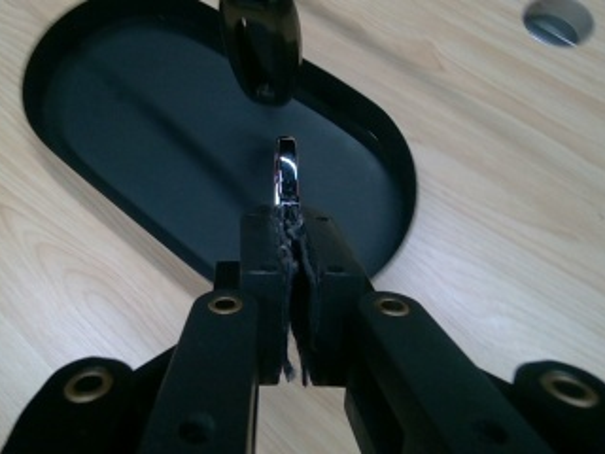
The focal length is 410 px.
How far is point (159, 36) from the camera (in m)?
0.328
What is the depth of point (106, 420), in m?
0.053
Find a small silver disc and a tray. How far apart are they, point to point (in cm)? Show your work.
Small silver disc: pixel (558, 19), depth ≈ 31.5 cm
Tray: pixel (135, 122), depth ≈ 30.6 cm
Offset in the image plane ≈ 33.4 cm
Depth offset = 31.5 − 30.6 = 0.9 cm
Distance = √(offset in the image plane² + depth offset²) = √(33.4² + 0.9²) = 33.4 cm
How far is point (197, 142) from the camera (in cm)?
29.6
